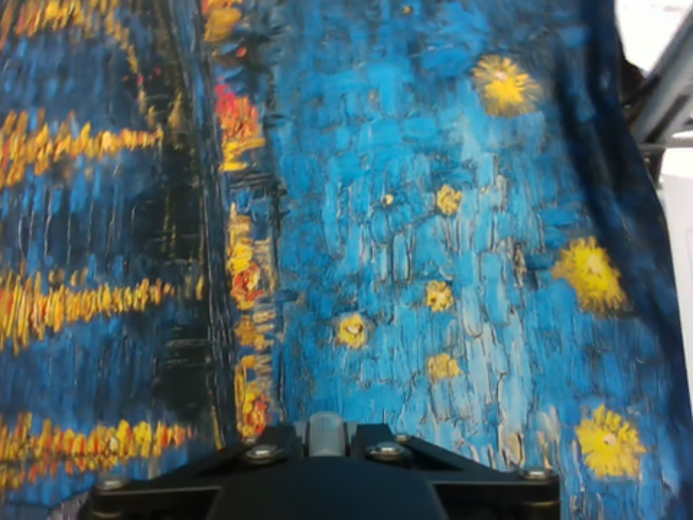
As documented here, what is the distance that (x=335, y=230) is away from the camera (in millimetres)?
529

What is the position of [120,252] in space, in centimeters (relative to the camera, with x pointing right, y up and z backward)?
(-18.6, 0.7, -53.4)

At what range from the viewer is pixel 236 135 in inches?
22.05

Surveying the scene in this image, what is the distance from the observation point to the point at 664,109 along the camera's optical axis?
45.2cm

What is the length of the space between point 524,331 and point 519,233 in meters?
0.08

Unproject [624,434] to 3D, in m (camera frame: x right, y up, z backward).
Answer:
(0.197, -0.124, -0.470)

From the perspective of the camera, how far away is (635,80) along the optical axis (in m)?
0.51

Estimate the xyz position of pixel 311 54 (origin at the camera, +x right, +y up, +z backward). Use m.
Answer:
(-0.032, 0.184, -0.581)

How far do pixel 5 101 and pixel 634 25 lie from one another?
56.0 cm

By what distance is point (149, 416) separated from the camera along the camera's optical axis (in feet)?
1.62

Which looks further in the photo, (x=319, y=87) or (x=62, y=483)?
(x=319, y=87)

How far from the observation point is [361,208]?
533mm

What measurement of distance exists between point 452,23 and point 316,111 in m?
0.15

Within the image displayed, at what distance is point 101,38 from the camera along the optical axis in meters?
0.60

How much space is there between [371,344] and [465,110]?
0.21 m

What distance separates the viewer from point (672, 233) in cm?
48.7

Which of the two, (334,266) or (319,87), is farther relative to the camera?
(319,87)

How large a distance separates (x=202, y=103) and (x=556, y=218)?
31.5cm

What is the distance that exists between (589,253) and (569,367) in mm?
90

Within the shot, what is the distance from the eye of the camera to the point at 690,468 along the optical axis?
46.0 centimetres

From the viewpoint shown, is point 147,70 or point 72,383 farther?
point 147,70
